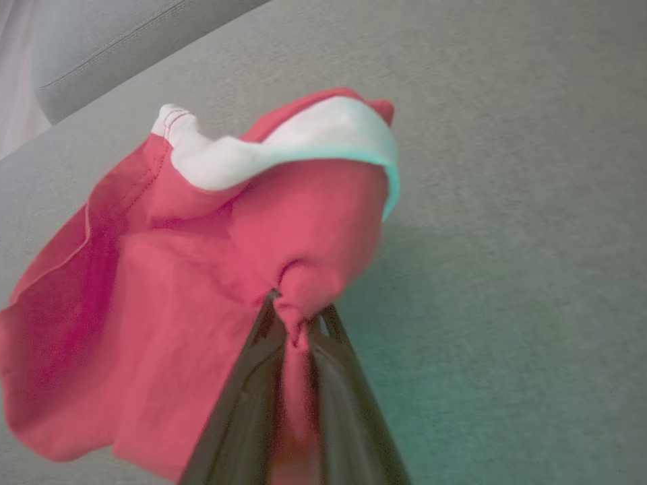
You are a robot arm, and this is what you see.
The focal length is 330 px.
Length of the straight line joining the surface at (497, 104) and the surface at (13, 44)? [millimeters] About 2294 mm
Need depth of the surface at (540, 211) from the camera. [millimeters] About 169 mm
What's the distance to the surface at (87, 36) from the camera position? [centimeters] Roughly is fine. About 47 cm
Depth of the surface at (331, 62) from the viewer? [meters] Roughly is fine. About 0.25 m
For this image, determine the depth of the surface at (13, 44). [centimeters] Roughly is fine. About 153 cm
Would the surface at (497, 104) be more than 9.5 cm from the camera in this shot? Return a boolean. True
